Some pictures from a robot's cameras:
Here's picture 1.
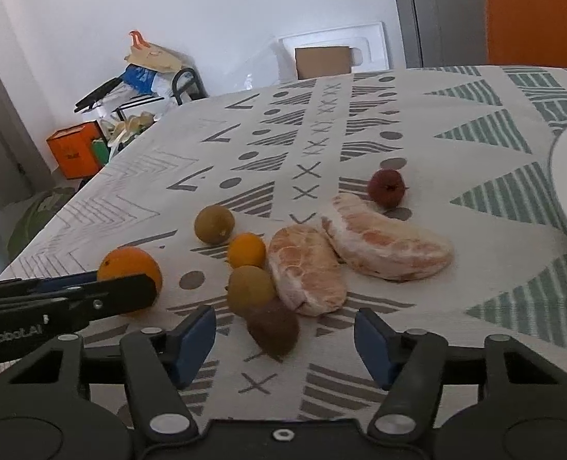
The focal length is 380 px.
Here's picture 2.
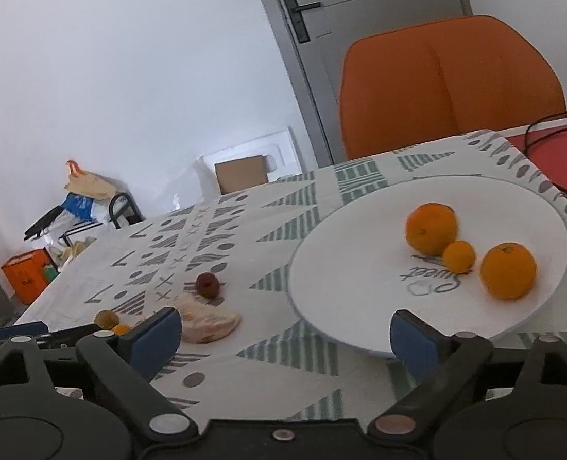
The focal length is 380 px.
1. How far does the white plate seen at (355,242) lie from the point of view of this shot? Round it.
Approx. 0.32 metres.
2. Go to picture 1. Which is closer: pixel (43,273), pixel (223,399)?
Pixel (223,399).
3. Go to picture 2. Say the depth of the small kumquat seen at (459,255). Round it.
Approx. 0.25 metres.
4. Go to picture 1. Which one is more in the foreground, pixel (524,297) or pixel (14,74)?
Pixel (524,297).
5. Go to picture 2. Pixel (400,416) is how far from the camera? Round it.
Approx. 0.06 metres.
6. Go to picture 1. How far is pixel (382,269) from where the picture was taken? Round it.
Approx. 0.19 metres.
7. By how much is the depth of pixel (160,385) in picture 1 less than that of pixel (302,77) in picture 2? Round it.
1.53 metres.
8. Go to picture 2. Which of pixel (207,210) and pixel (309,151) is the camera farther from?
Pixel (309,151).
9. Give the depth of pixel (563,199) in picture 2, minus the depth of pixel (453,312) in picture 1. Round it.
0.09 metres.
